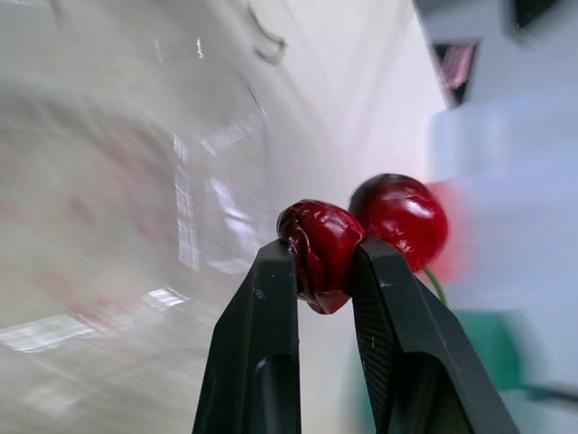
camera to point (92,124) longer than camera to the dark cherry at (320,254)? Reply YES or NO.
YES
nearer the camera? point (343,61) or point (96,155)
Point (96,155)
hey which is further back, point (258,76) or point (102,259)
Point (258,76)
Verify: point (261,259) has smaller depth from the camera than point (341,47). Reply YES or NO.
YES
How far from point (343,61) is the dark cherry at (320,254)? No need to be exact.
40 centimetres
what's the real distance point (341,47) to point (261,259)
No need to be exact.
42 centimetres
